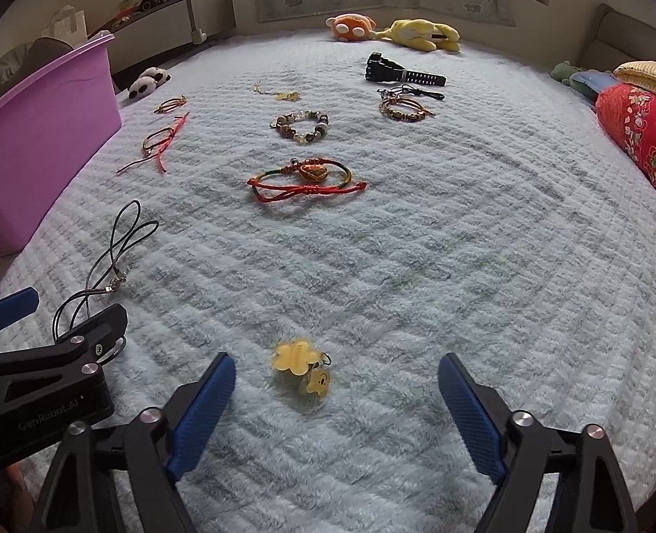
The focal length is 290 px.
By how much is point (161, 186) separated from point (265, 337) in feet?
0.605

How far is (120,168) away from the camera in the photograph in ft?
0.856

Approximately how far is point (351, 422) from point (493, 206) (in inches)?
7.15

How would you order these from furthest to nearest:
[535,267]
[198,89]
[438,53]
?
[438,53] > [198,89] > [535,267]

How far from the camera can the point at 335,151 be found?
0.766ft

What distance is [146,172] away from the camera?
0.805 feet

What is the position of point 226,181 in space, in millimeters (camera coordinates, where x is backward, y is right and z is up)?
(-213, -80, 69)

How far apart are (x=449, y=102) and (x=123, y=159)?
43.6 cm

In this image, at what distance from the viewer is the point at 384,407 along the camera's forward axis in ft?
0.365

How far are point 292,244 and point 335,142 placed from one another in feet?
0.422

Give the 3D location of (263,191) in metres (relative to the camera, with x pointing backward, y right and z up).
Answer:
(-0.201, -0.047, 0.055)

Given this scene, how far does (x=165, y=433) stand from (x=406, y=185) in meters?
0.205

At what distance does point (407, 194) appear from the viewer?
19.8 cm

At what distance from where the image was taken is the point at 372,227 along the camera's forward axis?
0.573 feet

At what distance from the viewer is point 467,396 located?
3.11 inches

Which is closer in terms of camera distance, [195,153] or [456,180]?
[456,180]

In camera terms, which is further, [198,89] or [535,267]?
[198,89]

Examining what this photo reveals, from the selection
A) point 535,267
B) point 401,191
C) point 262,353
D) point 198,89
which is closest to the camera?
point 262,353

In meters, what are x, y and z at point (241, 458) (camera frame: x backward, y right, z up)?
(-0.098, -0.037, -0.080)

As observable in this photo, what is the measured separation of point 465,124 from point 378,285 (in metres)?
0.251

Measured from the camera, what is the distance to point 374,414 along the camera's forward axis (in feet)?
0.359

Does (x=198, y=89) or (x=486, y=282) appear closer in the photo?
(x=486, y=282)

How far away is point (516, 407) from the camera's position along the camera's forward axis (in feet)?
0.338
